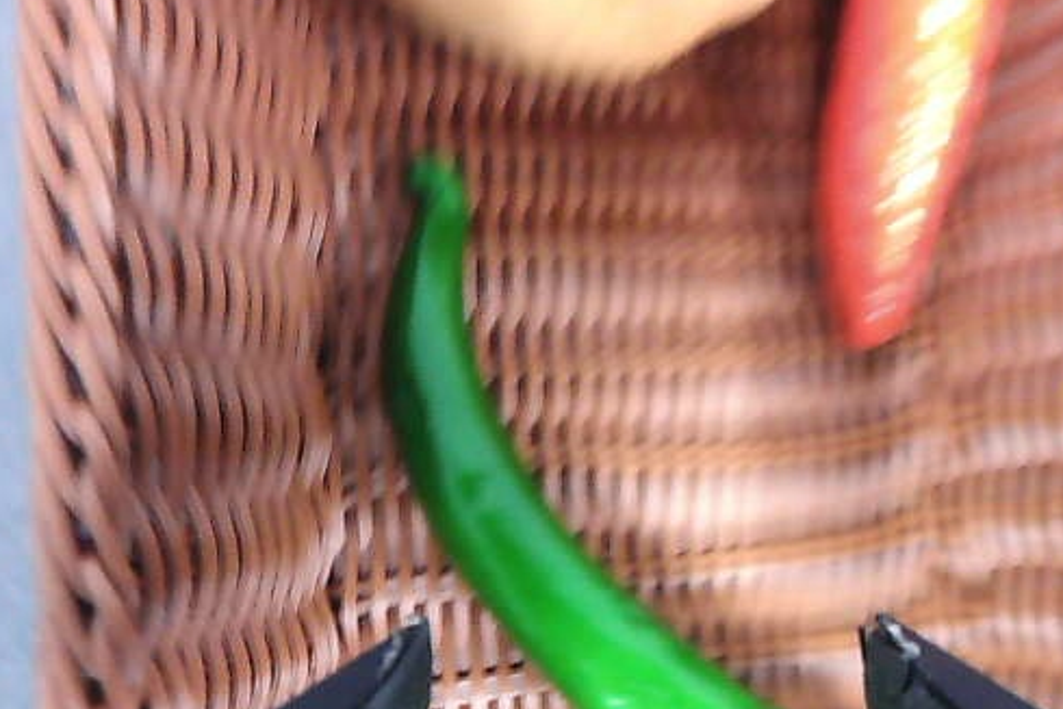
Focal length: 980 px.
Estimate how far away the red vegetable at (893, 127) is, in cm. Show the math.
Physical size ~ 3.0 cm
Edge pixels: (824, 110), (967, 145)
Size in the image = sqrt((967 - 824)**2 + (145 - 110)**2) = 147 px
Distance from the camera = focal length * physical size / size in the image = 980 * 3.0 / 147 = 20.0 cm
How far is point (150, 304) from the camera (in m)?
0.147
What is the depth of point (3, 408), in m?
0.201
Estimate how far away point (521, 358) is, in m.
0.208
